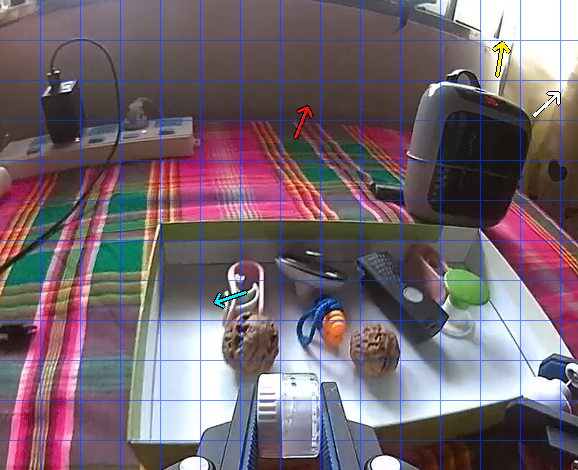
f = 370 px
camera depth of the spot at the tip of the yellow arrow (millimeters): 589
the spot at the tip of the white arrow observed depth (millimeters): 588
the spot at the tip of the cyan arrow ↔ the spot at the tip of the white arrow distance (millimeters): 787
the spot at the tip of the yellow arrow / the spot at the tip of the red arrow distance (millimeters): 438
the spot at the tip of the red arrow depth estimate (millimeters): 583
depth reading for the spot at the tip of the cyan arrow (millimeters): 221
